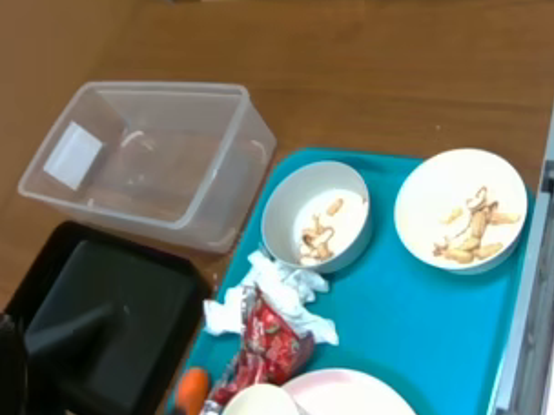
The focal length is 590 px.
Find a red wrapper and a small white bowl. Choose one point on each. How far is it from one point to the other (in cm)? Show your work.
Red wrapper: pixel (276, 352), depth ≈ 53.0 cm
Small white bowl: pixel (454, 172), depth ≈ 57.7 cm
Difference across the image ≈ 23.4 cm
Depth difference = 57.7 − 53.0 = 4.7 cm
Straight-line distance = √(difference across the image² + depth difference²) = √(23.4² + 4.7²) = 23.9 cm
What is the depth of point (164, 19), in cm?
105.4
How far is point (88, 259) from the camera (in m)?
0.782
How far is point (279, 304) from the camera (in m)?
0.579
